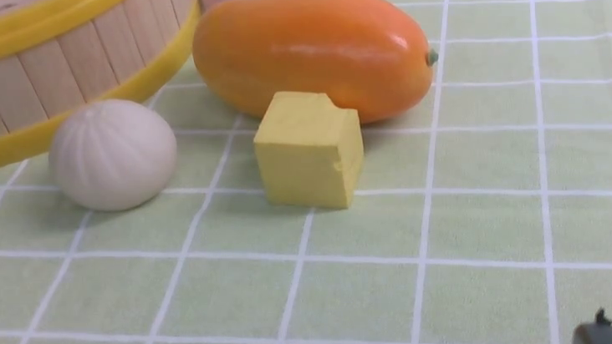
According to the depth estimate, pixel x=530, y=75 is 37.1 cm from the camera.
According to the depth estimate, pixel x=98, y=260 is 32.4 cm from the camera.
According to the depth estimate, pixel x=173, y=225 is 33.3 cm from the camera.
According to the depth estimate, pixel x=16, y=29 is 34.6 cm from the camera.
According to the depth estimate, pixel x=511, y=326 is 26.4 cm from the camera.
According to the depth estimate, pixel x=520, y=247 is 29.0 cm from the camera.
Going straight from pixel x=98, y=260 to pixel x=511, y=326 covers 17.0 cm.
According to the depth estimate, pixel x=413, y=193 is 32.3 cm from the camera.
